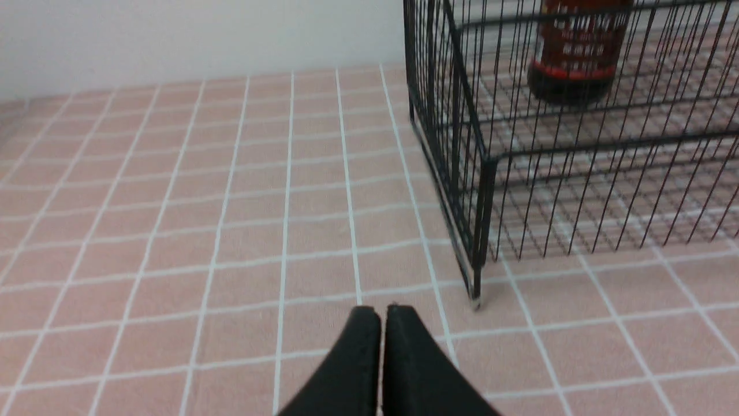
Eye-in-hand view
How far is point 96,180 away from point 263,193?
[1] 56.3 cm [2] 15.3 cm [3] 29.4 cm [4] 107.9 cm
2
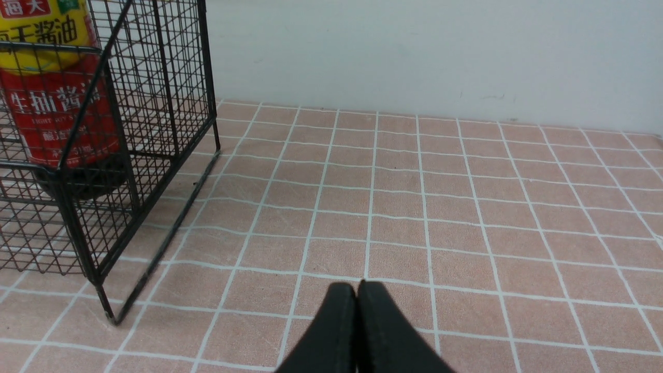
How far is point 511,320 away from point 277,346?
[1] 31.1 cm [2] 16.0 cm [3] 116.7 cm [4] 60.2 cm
2
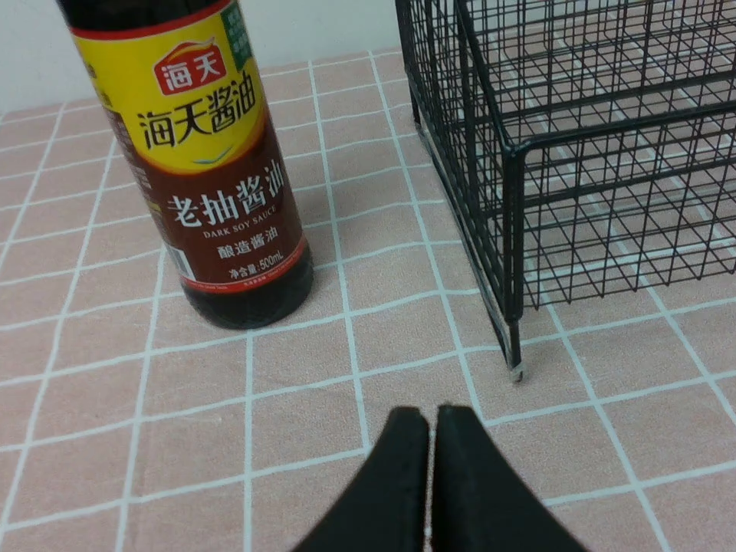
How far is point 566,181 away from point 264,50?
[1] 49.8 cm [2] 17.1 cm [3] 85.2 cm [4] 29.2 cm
4
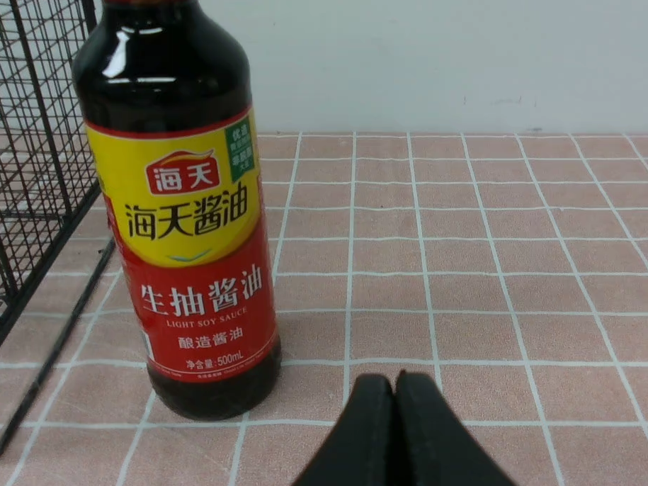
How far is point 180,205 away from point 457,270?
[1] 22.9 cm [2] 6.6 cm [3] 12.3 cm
1
